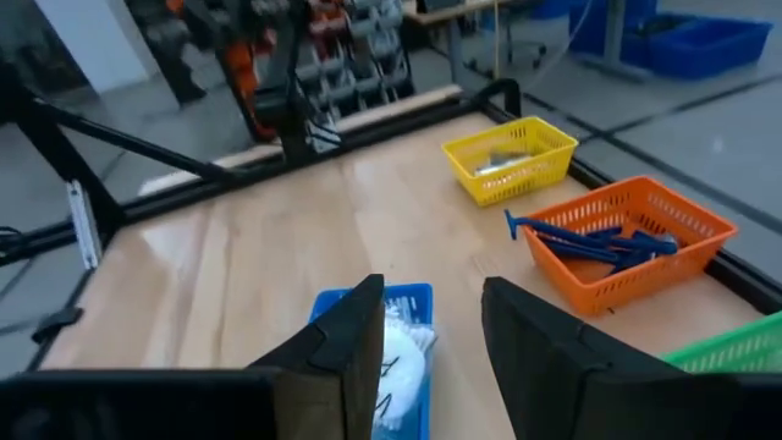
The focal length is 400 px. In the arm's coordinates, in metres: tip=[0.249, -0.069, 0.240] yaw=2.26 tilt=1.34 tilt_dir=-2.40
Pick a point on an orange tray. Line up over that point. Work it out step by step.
Orange tray: at (633, 203)
Spot straight below the gripper: below the image
Gap right in the image ≈ 0.211 m
Gap up in the image ≈ 0.282 m
Image right, in the arm's axes = (cos(yaw), sin(yaw)) = (cos(2.26), sin(2.26)) = (-0.636, 0.772)
Image up, in the arm's axes = (-sin(yaw), cos(yaw)) = (-0.772, -0.636)
Move = gap right · image right + gap up · image up = 0.211 · (-0.636, 0.772) + 0.282 · (-0.772, -0.636) = (-0.352, -0.016) m
Goal = tip + move = (0.249, -0.069) + (-0.352, -0.016) = (-0.103, -0.085) m
Length of the move = √((-0.352)² + (-0.016)²) = 0.352 m
Already lined up (within 0.02 m)? 0.352 ≥ 0.02, so no
